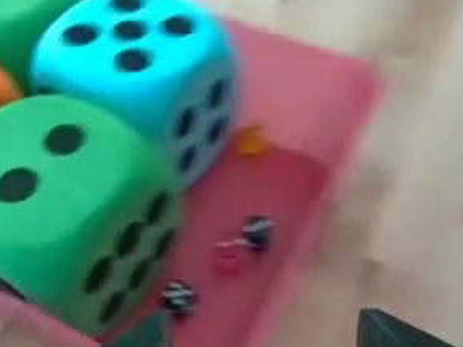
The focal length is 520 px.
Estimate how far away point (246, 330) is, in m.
0.25
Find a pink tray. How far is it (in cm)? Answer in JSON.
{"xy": [311, 89], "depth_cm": 27.8}
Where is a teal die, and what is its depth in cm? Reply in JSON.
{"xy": [132, 53], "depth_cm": 23.5}
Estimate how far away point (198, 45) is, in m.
0.24
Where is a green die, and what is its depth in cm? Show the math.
Position in the image: (53, 198)
Edges: (8, 281), (114, 116)
Size in pixels = √((114 − 8)² + (281 − 116)²) = 196 px
Real size ≈ 7.7 cm
Distance = focal length × real size / size in pixels = 520 × 7.7 / 196 = 20.4 cm
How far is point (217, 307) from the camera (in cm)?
25.6
